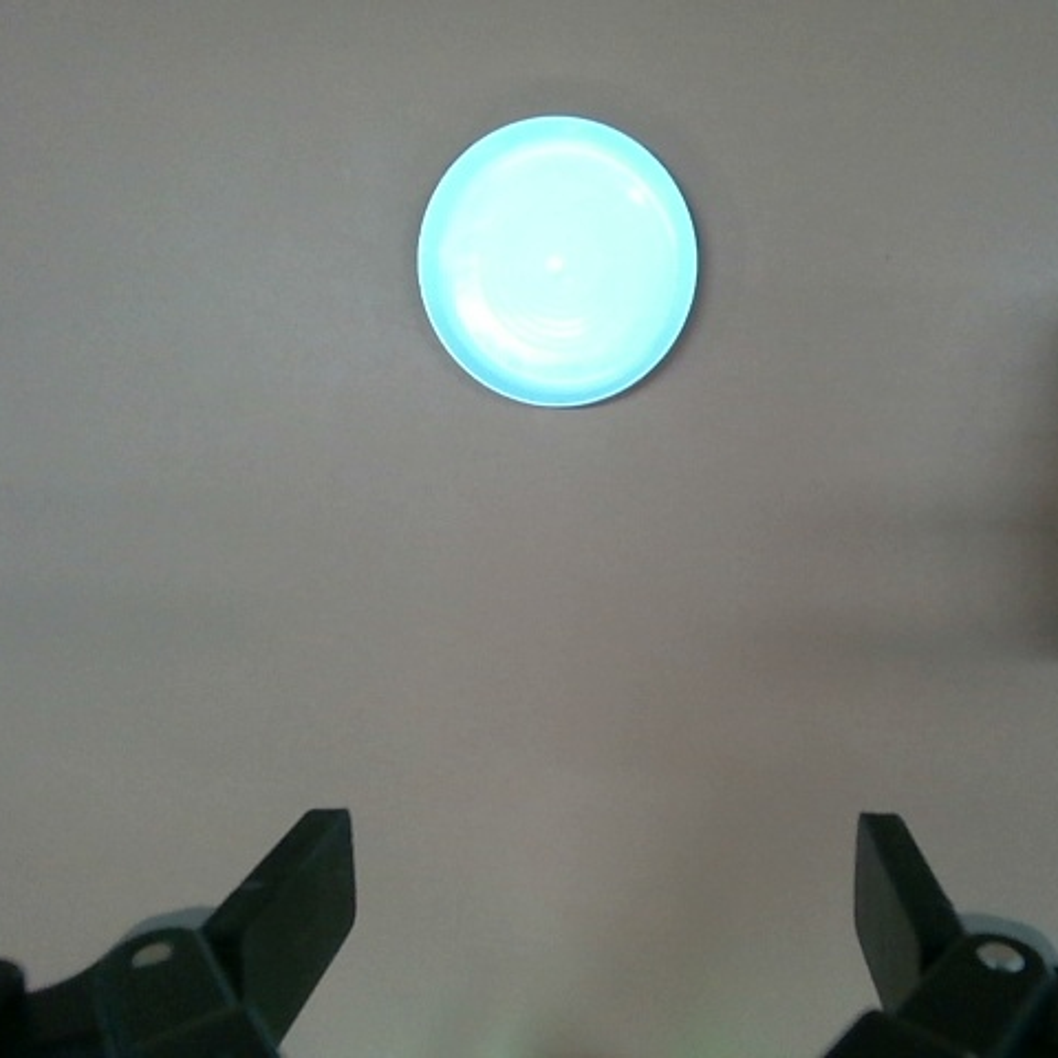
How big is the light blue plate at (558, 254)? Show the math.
Actual span ≈ 18.4 cm
Edges: (456, 160), (657, 361)
Apparent span = √((657 - 456)² + (361 - 160)²) = 284 px
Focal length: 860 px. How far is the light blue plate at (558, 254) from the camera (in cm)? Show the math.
Distance = focal length · actual span / apparent span = 860 · 18.4 / 284 = 55.7 cm
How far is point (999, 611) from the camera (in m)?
0.60
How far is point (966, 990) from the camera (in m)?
0.10
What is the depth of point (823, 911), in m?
0.65
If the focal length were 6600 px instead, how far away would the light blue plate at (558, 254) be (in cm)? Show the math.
Distance = focal length · actual span / apparent span = 6600 · 18.4 / 284 = 427.6 cm
